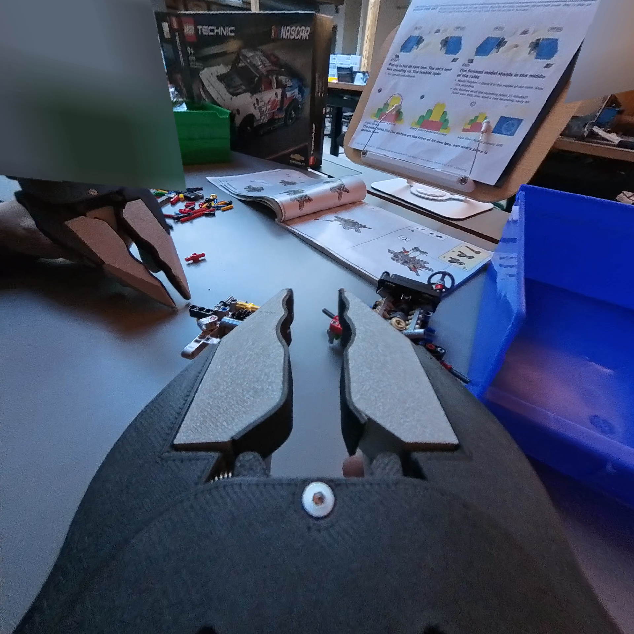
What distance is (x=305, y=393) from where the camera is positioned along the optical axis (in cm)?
20.2

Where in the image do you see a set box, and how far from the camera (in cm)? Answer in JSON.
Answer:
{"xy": [257, 86], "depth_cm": 62.1}

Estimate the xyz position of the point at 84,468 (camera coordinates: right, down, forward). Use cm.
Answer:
(-13.6, 8.9, 15.5)

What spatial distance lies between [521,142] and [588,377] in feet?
1.13

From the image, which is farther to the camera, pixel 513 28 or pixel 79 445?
pixel 513 28

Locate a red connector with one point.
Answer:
(335, 324)

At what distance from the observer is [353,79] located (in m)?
3.94

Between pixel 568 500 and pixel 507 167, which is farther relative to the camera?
pixel 507 167

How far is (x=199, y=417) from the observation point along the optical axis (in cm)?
6.9

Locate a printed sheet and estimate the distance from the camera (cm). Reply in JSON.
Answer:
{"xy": [463, 86], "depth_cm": 42.1}

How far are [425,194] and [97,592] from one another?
0.65 meters

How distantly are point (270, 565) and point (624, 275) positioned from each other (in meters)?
0.45

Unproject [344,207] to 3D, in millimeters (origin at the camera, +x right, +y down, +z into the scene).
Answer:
(50, -197, 480)

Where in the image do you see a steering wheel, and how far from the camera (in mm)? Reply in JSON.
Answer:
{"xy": [442, 279], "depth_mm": 246}

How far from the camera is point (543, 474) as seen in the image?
6.71 inches

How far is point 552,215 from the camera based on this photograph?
306mm

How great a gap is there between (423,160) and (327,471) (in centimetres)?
49.4

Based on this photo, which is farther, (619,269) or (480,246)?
(480,246)

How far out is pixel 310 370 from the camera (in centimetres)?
21.8

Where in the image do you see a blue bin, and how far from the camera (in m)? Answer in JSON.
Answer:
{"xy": [566, 343], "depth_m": 0.263}

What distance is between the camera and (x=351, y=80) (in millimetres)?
3939

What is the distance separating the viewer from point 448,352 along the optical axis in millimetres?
243

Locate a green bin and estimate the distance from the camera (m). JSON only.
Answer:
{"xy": [202, 133], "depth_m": 0.594}
